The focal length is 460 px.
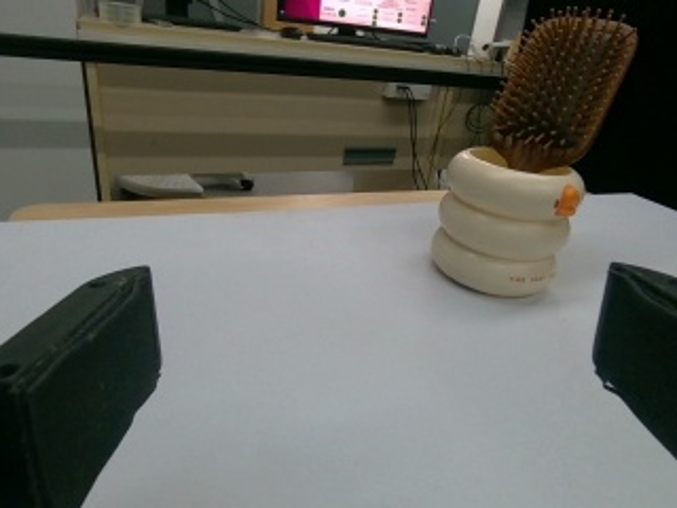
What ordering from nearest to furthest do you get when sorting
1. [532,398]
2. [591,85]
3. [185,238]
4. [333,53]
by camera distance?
1. [532,398]
2. [591,85]
3. [185,238]
4. [333,53]

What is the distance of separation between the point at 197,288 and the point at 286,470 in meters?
0.16

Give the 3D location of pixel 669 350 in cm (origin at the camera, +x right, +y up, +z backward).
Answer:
(5.3, -1.5, -7.4)

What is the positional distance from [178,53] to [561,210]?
3.099 ft

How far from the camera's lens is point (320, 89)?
1.49m

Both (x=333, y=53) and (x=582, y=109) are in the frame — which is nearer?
(x=582, y=109)

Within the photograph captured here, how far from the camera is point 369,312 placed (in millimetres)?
319

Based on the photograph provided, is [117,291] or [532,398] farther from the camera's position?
[532,398]

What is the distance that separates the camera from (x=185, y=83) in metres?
1.31

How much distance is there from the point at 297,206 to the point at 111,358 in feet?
1.51

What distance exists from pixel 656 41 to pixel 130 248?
115.3 centimetres

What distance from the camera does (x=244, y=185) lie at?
2.20 m

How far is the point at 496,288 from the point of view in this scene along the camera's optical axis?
1.151ft

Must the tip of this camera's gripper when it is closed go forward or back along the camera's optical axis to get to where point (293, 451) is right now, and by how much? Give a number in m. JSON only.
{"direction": "forward", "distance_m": 0.094}

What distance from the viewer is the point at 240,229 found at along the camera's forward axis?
16.33 inches

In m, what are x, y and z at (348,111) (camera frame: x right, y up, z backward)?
(0.032, 0.488, -1.564)

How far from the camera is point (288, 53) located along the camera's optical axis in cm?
133.3

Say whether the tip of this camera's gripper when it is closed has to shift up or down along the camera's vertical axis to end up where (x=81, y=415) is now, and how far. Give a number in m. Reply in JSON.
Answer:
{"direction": "down", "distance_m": 0.017}

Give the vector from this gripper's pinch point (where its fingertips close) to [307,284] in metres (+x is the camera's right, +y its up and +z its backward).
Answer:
(-0.031, -0.016, -0.229)

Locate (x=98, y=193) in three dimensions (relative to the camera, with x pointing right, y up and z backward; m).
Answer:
(-0.708, 0.178, -1.325)

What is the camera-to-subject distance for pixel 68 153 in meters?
1.24

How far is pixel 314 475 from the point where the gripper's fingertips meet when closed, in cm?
12.4

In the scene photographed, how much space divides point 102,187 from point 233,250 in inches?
45.16

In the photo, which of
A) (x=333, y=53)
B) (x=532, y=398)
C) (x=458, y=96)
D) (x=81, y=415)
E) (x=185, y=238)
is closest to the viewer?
(x=81, y=415)

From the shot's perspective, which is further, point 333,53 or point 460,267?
point 333,53

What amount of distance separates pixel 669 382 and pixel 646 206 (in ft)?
2.25

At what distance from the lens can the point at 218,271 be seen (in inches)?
13.48
